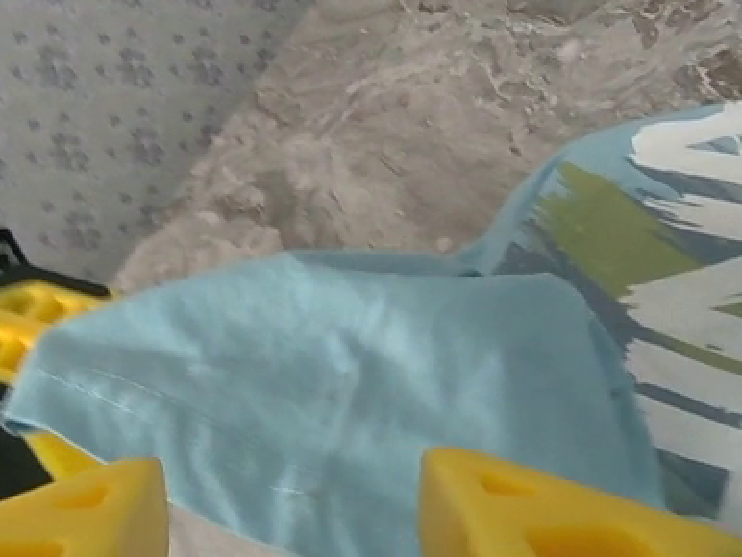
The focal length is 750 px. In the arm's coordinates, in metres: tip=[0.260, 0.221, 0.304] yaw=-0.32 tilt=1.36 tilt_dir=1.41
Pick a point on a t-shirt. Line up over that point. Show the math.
T-shirt: at (358, 358)
Spot straight below the gripper: below the picture
Error right in the picture ≈ -0.028 m
Error up in the picture ≈ 0.074 m
Picture right, in the arm's axes = (cos(yaw), sin(yaw)) = (cos(-0.32), sin(-0.32)) = (0.949, -0.315)
Picture up, in the arm's axes = (-sin(yaw), cos(yaw)) = (0.315, 0.949)
Move = error right × picture right + error up × picture up = -0.028 × (0.949, -0.315) + 0.074 × (0.315, 0.949) = (-0.003, 0.079) m
New position = tip + move = (0.260, 0.221) + (-0.003, 0.079) = (0.257, 0.300) m
Length of the move = √((-0.003)² + 0.079²) = 0.079 m
Lined up before moving (within 0.02 m)? 0.079 ≥ 0.02, so no
